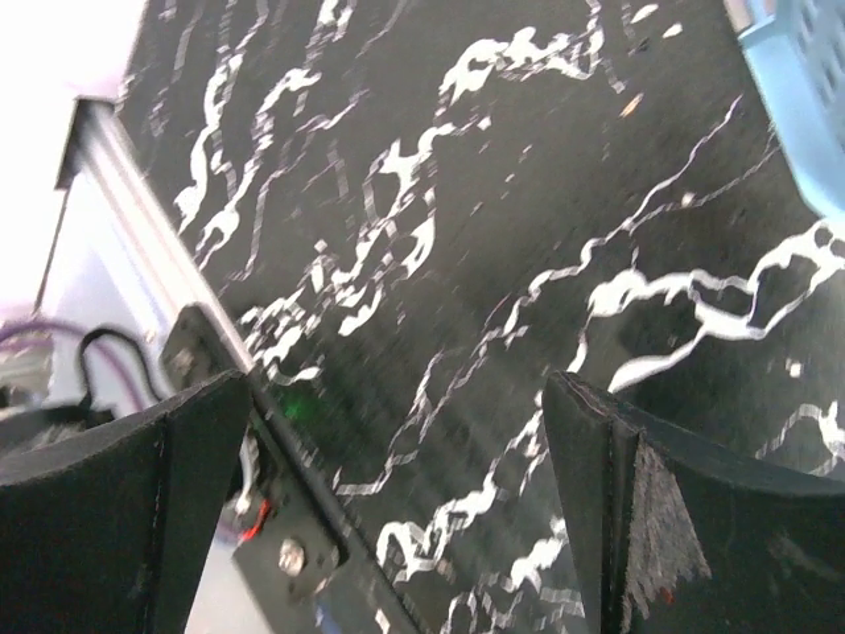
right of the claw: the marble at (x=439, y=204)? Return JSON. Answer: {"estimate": true}
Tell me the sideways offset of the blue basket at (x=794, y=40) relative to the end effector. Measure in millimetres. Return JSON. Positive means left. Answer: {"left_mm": -114}
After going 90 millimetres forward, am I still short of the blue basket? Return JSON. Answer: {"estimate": false}
